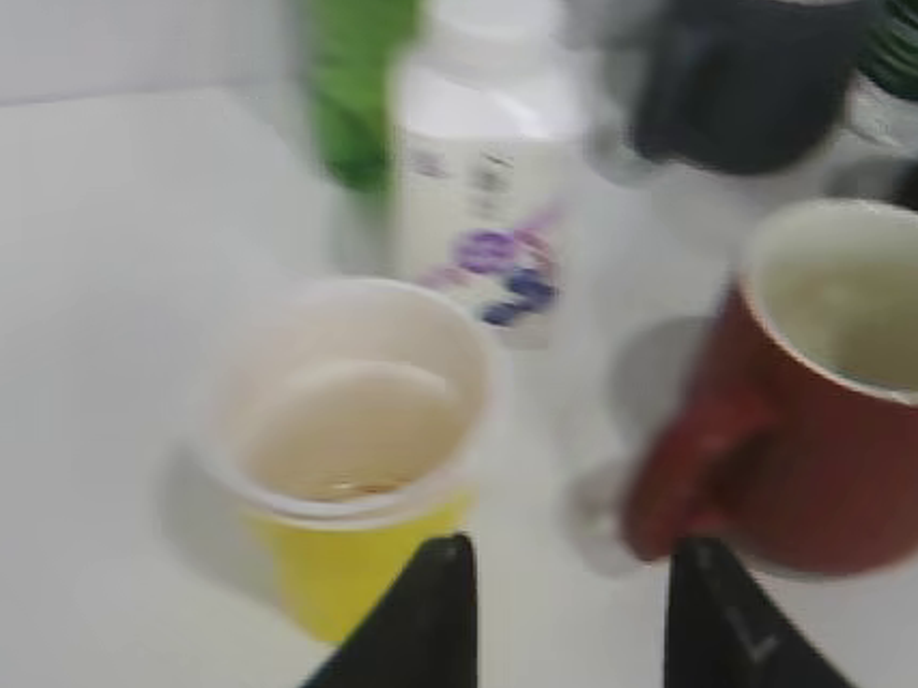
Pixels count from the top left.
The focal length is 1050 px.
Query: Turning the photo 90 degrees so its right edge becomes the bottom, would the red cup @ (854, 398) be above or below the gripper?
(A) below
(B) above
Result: A
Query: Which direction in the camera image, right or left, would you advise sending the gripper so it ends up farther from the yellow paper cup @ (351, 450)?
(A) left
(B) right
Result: B
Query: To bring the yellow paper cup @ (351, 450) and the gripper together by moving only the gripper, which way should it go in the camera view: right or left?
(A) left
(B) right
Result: A
